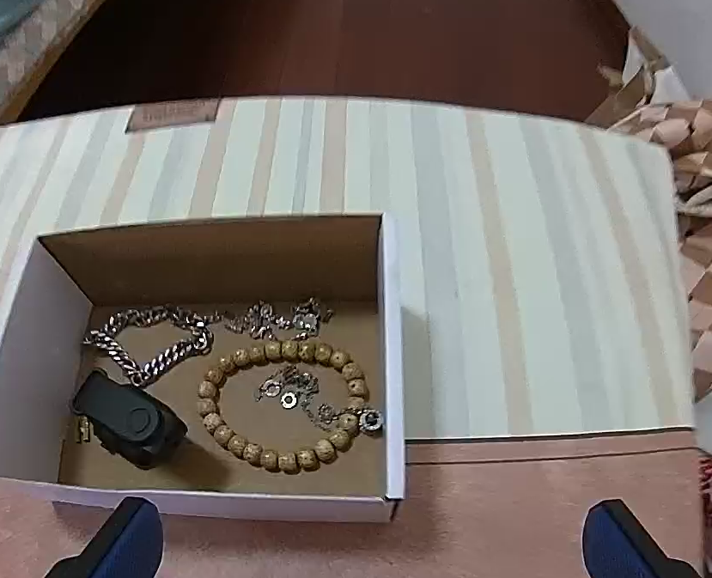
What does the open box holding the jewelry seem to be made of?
It seems to be made of cardboard.
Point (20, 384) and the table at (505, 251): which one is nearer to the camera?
point (20, 384)
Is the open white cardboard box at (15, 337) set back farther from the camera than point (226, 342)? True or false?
false
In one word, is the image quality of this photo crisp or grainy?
Grainy
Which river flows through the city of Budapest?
The Danube
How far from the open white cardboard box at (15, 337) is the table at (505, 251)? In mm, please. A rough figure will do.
262 millimeters
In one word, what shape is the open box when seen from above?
Rectangular
